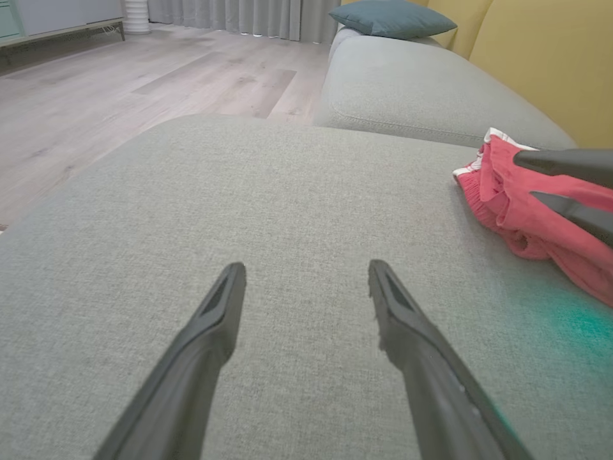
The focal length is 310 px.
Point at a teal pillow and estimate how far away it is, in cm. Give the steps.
Pixel: (391, 18)
Edge pixels: (335, 19), (449, 19)
Span in the image = 449 - 335 = 114 px
True span ≈ 56.8 cm
Distance from the camera = focal length * true span / span in the image = 310 * 56.8 / 114 = 154.5 cm
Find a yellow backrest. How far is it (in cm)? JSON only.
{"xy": [604, 59], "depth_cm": 63.9}
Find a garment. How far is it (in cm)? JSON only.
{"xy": [542, 237], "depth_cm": 21.3}
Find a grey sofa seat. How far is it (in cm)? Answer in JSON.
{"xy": [405, 90], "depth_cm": 67.4}
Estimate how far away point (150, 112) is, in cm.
137.3
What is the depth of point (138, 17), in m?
2.629
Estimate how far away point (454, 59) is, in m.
1.128
